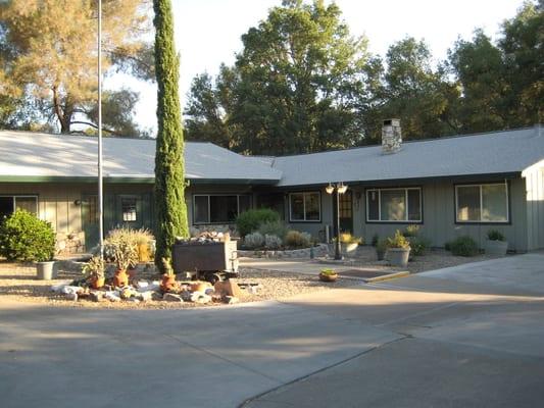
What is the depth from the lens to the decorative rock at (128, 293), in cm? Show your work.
Opposite edges: (120, 292), (136, 292)
Actual size parallel to the image plane: about 30.6 cm
Size in pixels = 136 - 120 = 16 px
Focal length: about 590 px
Depth = focal length * actual size / size in pixels = 590 * 30.6 / 16 = 1128.4 cm
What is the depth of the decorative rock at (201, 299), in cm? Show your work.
Opposite edges: (192, 299), (211, 298)
Actual size parallel to the image plane: about 36.1 cm
Size in pixels = sqrt((211 - 192)^2 + (299 - 298)^2) = 19 px
Depth = focal length * actual size / size in pixels = 590 * 36.1 / 19 = 1121.0 cm
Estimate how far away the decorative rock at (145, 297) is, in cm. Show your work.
Opposite edges: (136, 298), (152, 295)
Actual size parallel to the image plane: about 30.2 cm
Size in pixels = sqrt((152 - 136)^2 + (298 - 295)^2) = 16 px
Depth = focal length * actual size / size in pixels = 590 * 30.2 / 16 = 1113.6 cm
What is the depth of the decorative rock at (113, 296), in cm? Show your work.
Opposite edges: (103, 296), (120, 296)
Actual size parallel to the image plane: about 30.8 cm
Size in pixels = 120 - 103 = 17 px
Depth = focal length * actual size / size in pixels = 590 * 30.8 / 17 = 1068.9 cm
